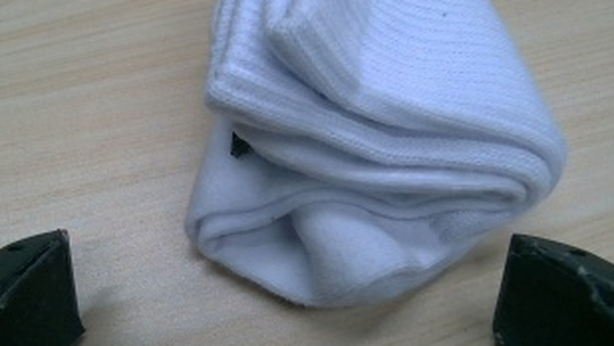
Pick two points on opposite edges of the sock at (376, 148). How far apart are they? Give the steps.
True size: about 7.4 cm
Edges: (207, 148), (565, 148)
Apparent size = 565 - 207 = 358 px
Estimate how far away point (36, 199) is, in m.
0.112
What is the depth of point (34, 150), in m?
0.119
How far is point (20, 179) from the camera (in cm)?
11.5
